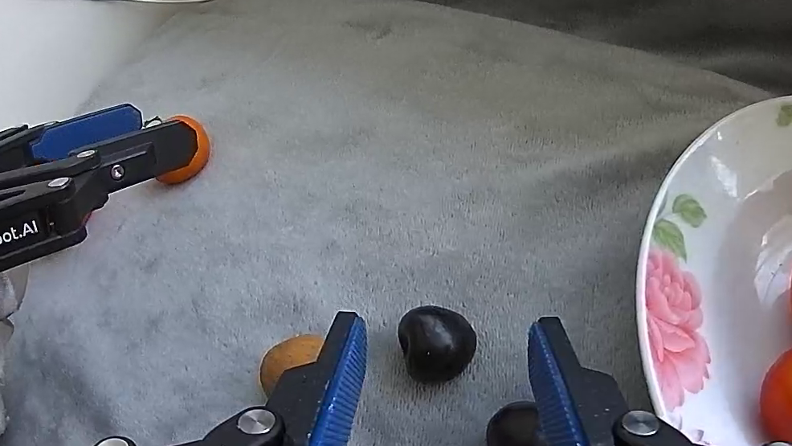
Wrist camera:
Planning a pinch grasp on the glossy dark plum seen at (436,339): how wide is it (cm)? Probably around 2.3cm.
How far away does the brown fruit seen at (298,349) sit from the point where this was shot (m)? That's 0.146m.
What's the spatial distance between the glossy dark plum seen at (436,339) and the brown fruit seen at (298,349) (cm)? It's about 4.4cm.
